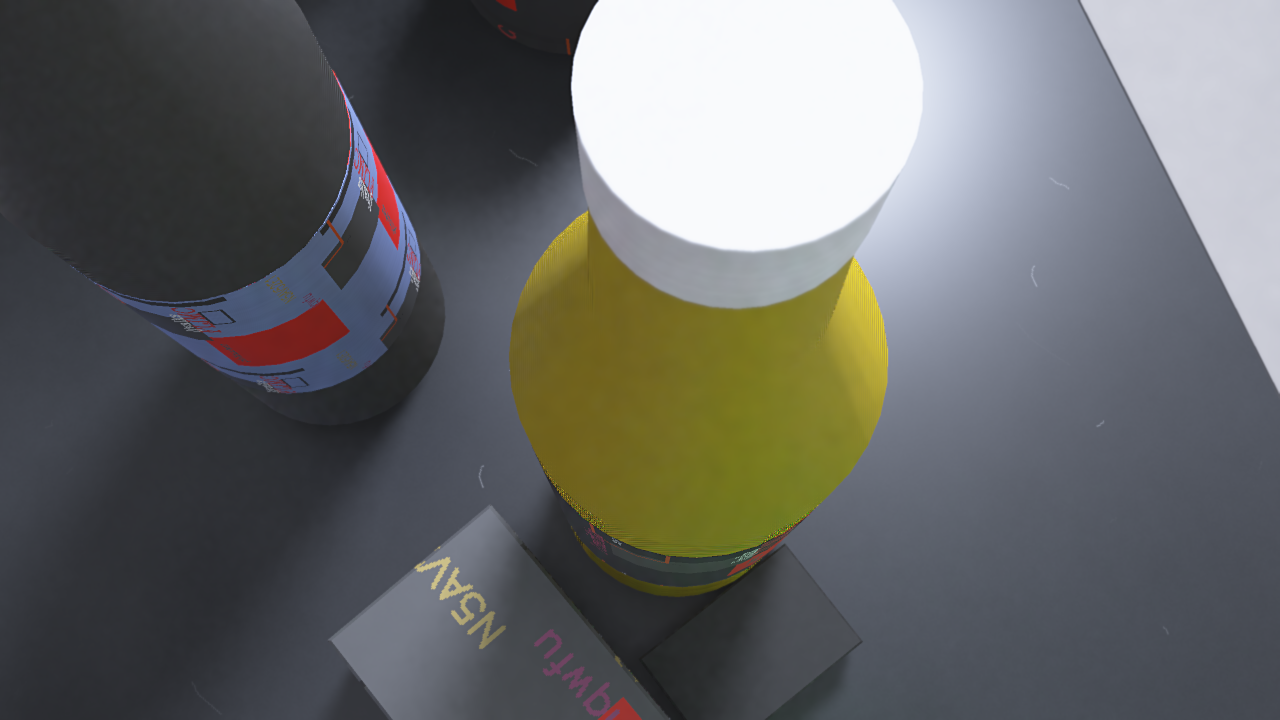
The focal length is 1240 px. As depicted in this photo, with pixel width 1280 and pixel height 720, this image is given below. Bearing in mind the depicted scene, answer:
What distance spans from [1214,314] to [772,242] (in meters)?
0.280

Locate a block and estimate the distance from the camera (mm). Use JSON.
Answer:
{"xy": [752, 645], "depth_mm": 302}

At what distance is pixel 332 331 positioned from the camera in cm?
26.5

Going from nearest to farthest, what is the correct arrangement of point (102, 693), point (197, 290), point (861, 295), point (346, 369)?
point (861, 295), point (197, 290), point (346, 369), point (102, 693)

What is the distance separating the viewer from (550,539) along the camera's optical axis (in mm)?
327

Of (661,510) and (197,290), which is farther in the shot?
(197,290)

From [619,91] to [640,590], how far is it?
0.230m

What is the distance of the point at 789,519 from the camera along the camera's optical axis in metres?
0.189

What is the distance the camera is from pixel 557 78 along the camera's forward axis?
359 millimetres

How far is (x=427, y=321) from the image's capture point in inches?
12.55

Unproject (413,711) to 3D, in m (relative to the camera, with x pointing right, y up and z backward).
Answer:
(-0.051, -0.079, -0.279)

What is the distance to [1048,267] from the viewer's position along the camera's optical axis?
0.345 m

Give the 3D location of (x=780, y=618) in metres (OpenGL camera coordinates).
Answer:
(0.034, -0.063, -0.304)

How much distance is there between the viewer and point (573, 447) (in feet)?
0.592

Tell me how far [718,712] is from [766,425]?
0.156 m

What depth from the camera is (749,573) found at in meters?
0.307

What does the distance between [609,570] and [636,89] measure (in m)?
0.213

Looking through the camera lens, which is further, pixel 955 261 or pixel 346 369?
pixel 955 261
